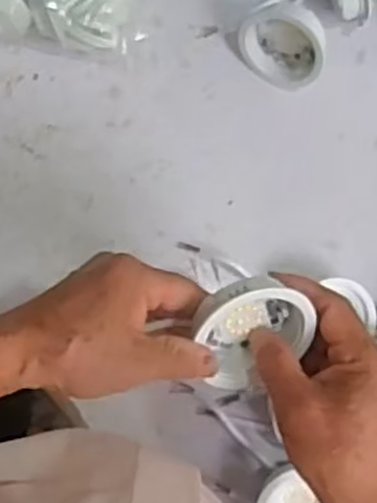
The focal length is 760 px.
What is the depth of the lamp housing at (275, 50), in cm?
61.8
